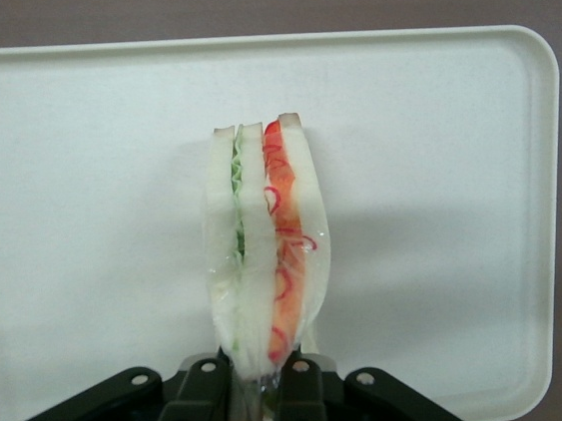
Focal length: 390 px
Relative to the camera, point (103, 296) sits at a depth of 246 millimeters.
The real-world distance between point (263, 360) and point (551, 315) is approximately 251 millimeters.
Of point (512, 344) and point (263, 360), the more distant from the viewpoint is point (512, 344).
Comparing point (551, 315) and point (25, 148), the more distant object is point (551, 315).
The 3D distance between point (404, 260) and point (103, 296) comes to 196 millimeters.
From the look of it, point (557, 305) is 270 millimeters from the camera.
